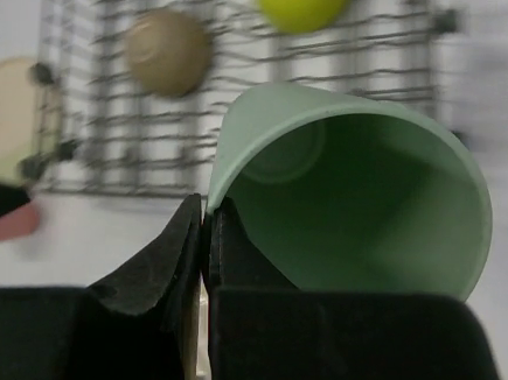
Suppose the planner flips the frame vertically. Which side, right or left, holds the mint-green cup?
right

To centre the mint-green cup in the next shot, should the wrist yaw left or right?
right

